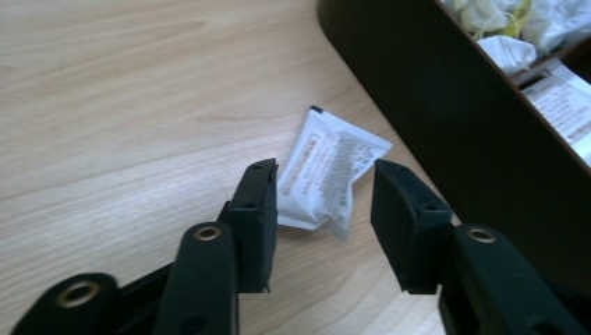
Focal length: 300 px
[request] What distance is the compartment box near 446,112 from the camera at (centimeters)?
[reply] 13.1 cm
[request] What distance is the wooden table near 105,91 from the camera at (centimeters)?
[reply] 14.4 cm
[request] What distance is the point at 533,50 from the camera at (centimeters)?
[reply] 12.0 cm
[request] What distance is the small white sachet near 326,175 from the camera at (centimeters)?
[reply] 13.9 cm
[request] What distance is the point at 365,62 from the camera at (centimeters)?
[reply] 16.2 cm
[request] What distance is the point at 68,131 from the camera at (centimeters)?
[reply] 13.4 cm
